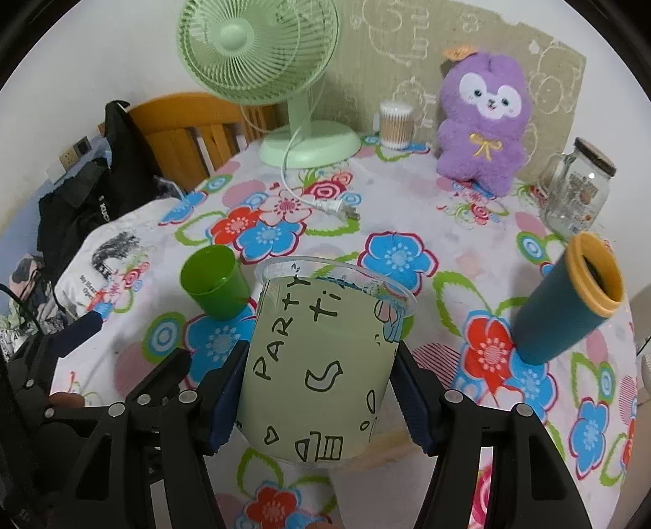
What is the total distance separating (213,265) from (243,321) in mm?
56

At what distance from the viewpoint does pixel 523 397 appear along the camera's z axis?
0.477ft

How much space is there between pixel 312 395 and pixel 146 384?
91 mm

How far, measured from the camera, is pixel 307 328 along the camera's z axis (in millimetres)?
82

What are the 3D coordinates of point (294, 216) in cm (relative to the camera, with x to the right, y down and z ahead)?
(-3.5, -5.5, 29.5)

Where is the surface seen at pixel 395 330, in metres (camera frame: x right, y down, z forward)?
(0.027, 0.025, 0.094)

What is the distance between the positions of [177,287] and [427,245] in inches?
10.61

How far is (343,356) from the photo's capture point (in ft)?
0.258

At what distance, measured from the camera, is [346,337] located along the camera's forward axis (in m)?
0.081

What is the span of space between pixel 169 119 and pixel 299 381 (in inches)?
31.22

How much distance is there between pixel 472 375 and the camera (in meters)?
0.166

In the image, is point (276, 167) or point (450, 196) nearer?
point (450, 196)

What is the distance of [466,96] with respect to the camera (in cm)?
25.5

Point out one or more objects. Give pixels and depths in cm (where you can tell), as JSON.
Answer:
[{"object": "cotton swab jar", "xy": [395, 124], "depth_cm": 36.3}, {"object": "purple plush", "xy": [483, 120], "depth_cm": 25.2}, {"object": "glass mug", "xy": [578, 191]}, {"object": "green fan", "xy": [280, 78], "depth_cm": 24.4}]

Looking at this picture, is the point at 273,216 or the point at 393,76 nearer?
the point at 273,216

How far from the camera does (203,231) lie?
29.7 cm

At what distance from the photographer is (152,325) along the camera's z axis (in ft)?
0.703

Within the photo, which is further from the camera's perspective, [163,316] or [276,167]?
[276,167]
